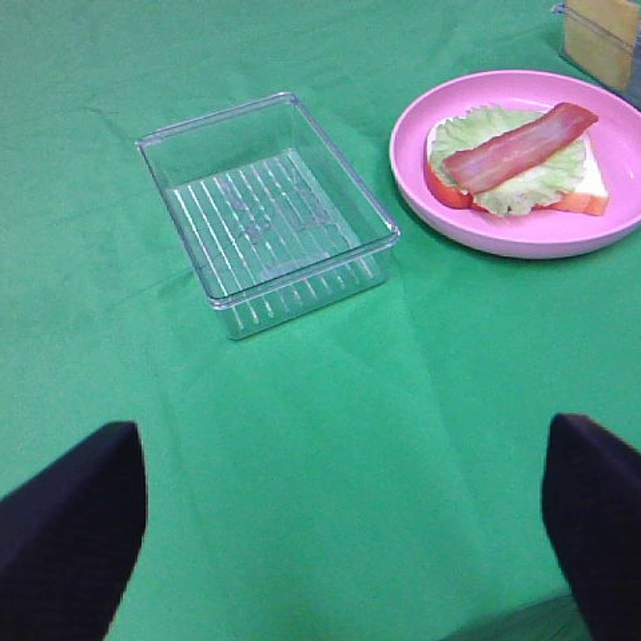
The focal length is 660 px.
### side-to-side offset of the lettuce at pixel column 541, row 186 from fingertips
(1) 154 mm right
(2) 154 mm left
1

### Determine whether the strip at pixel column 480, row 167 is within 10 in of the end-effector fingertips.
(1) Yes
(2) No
2

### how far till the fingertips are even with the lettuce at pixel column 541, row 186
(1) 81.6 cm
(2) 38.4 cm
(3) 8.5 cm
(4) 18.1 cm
2

